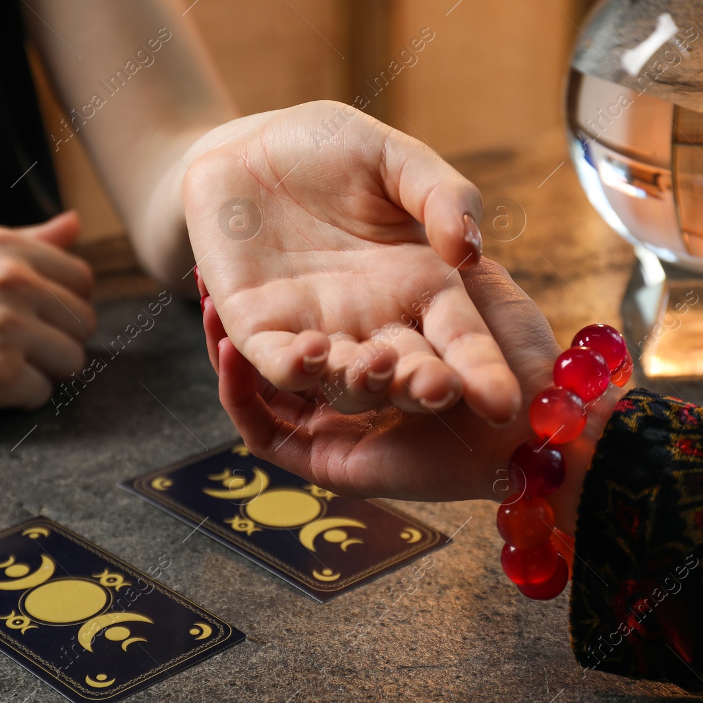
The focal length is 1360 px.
Compared with the spot at <34, 327>, is the red beaded bracelet closer to the camera? yep
Measure the red bead at <530, 564> to the red beaded bracelet at <547, 466>, straight line. In inches, please. 1 in
From where this photo was taken, how far away is the red bead at <530, 564>? In inches, please. 15 in
